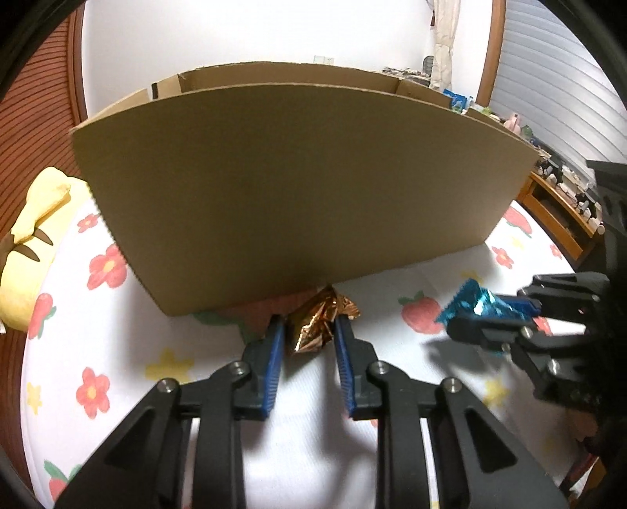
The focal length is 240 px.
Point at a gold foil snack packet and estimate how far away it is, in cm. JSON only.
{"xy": [319, 323], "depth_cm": 12.0}
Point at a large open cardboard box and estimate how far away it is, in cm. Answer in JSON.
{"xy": [298, 196], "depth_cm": 9.1}
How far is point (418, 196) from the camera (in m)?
0.114
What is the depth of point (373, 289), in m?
0.157
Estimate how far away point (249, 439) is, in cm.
8.9
